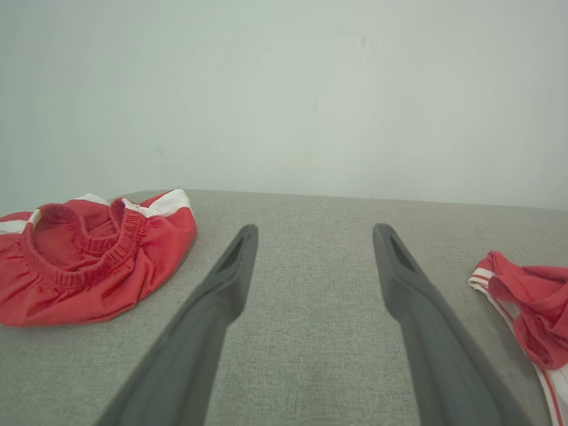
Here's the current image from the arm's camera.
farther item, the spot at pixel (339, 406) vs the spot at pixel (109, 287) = spot at pixel (109, 287)
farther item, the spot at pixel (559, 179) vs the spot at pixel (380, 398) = spot at pixel (559, 179)
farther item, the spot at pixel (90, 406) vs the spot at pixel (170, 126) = spot at pixel (170, 126)
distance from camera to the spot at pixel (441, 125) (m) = 0.556
